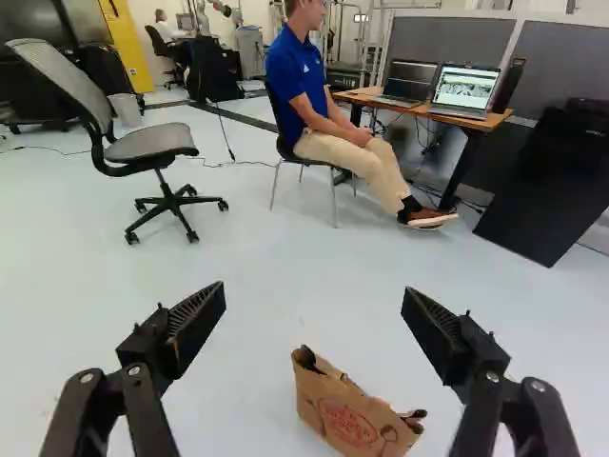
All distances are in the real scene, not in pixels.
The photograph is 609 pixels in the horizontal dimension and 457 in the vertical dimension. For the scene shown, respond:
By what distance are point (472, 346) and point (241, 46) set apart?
7846 millimetres

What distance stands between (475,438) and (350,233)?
151.3cm

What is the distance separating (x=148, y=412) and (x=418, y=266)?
1.462 m

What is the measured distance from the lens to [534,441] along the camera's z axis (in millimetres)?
83

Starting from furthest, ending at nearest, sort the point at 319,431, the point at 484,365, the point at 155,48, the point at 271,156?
the point at 155,48 → the point at 271,156 → the point at 319,431 → the point at 484,365

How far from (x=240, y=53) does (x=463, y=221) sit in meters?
7.016

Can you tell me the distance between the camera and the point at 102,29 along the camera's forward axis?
11.227 ft

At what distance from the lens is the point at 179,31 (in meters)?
5.182

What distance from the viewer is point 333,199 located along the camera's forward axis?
66.93 inches

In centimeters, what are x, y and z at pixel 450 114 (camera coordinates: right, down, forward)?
(77.0, -69.4, 125.8)

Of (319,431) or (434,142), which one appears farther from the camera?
(434,142)

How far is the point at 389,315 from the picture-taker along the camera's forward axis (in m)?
1.122

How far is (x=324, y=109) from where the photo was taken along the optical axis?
54.22 inches

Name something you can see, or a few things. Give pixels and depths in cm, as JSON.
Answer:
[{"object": "bag", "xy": [349, 412], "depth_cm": 60.8}]

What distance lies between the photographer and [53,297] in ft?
3.840

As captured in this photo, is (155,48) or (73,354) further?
(155,48)

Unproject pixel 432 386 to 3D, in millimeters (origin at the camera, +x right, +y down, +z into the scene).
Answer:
(474, 585, 891)

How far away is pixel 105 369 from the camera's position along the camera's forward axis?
917 millimetres
